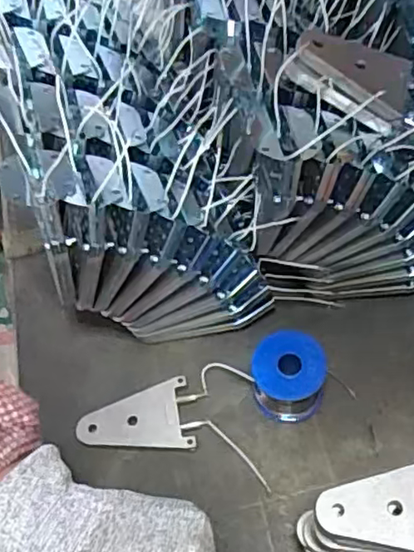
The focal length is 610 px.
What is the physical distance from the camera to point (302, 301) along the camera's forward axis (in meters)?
0.59

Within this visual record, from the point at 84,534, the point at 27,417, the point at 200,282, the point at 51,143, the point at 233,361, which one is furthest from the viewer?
the point at 233,361

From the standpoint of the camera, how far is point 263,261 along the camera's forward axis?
1.840 ft

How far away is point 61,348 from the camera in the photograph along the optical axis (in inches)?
24.12

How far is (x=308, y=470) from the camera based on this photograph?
20.42 inches

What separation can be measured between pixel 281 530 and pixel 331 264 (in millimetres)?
234

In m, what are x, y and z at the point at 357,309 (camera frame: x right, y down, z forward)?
(0.149, 0.034, 0.596)

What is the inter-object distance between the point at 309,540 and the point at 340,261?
238 mm

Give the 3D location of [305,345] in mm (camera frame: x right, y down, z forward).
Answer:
(84, 60, 513)

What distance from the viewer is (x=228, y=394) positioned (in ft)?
1.84

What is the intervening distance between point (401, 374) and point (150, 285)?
24.4 cm

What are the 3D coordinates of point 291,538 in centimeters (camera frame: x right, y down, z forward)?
(7.0, 21.9, 49.1)

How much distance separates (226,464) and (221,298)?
0.15 meters

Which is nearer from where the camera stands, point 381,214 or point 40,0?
point 381,214

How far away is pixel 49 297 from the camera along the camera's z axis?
0.65 metres

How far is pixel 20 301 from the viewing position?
2.139 ft

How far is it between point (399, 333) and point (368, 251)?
0.327ft

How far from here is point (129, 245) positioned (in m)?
0.47

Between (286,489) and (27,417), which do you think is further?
(286,489)

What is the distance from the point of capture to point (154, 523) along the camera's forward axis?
288mm

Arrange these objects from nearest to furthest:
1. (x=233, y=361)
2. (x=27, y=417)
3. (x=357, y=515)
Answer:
(x=27, y=417) → (x=357, y=515) → (x=233, y=361)

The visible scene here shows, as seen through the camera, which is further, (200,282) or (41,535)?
(200,282)

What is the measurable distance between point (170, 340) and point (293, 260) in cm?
14.6
